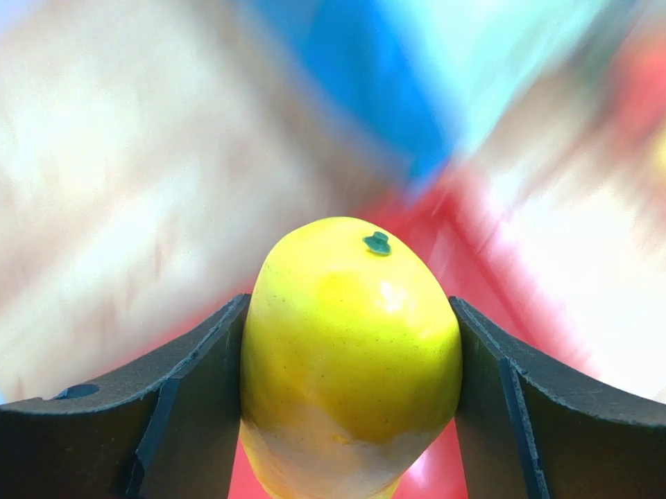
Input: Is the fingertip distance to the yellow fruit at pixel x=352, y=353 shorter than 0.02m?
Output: No.
